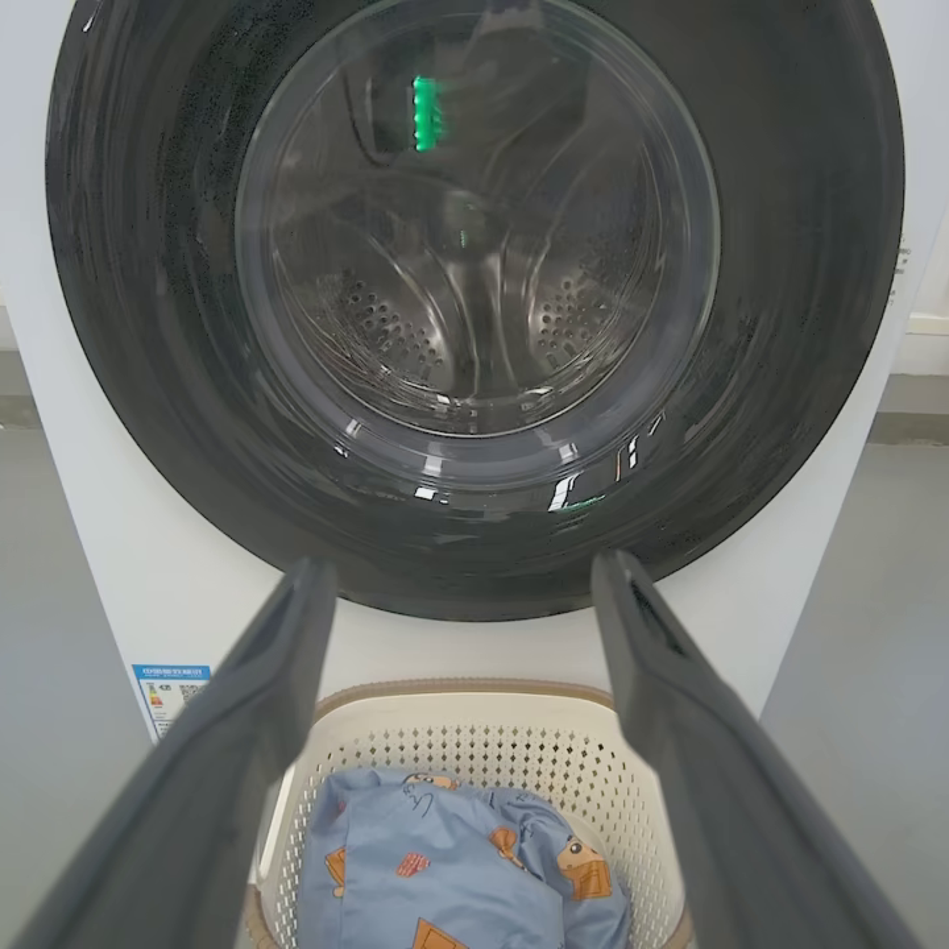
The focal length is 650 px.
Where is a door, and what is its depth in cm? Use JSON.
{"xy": [800, 331], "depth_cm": 38.4}
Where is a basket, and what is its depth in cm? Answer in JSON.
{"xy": [458, 738], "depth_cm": 56.2}
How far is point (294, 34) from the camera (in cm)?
33.6
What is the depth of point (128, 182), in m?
0.34
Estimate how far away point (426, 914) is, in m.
0.42
